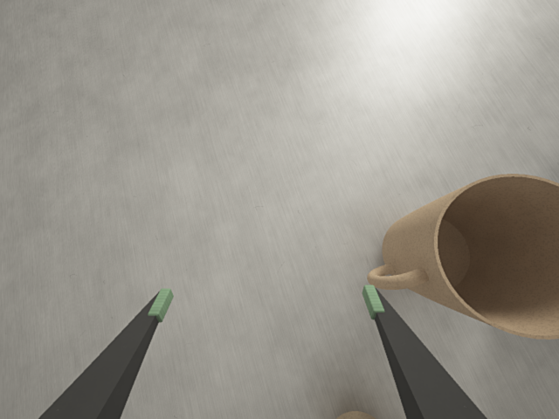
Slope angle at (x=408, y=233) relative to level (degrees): 89
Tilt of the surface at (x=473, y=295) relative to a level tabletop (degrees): 88
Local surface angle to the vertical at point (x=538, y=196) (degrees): 0
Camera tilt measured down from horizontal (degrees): 76
